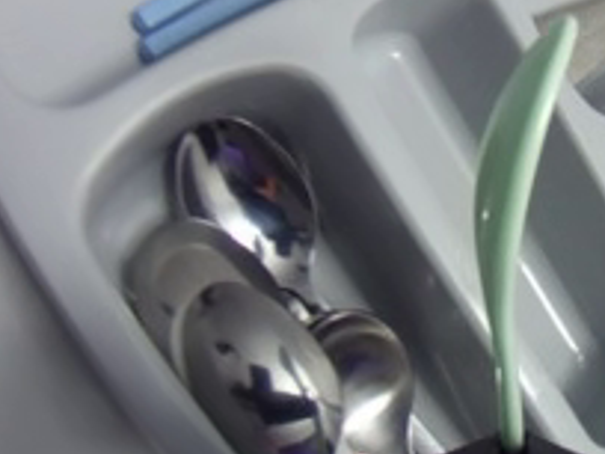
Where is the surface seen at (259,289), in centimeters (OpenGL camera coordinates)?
(-0.9, -1.3, -14.3)

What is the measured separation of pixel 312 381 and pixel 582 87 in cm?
14.7

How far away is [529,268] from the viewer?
0.598ft

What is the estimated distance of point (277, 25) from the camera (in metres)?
0.14

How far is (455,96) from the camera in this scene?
0.17 meters

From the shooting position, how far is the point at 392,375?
15.2 cm

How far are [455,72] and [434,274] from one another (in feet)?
0.20

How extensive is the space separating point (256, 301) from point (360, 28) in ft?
0.21

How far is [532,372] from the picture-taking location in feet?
0.47

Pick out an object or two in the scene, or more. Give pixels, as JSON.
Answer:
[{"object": "green spoon", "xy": [514, 221]}]

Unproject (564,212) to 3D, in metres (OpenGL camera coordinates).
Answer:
(0.069, 0.004, -0.169)

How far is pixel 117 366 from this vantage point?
4.75 inches

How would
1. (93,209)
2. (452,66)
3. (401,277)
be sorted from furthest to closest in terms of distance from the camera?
1. (452,66)
2. (401,277)
3. (93,209)

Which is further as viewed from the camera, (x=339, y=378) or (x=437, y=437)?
(x=437, y=437)

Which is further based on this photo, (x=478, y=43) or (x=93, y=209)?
(x=478, y=43)

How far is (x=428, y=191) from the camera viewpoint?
5.57 inches

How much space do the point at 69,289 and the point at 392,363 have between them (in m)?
0.07

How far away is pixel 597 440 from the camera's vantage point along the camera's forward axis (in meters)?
0.15
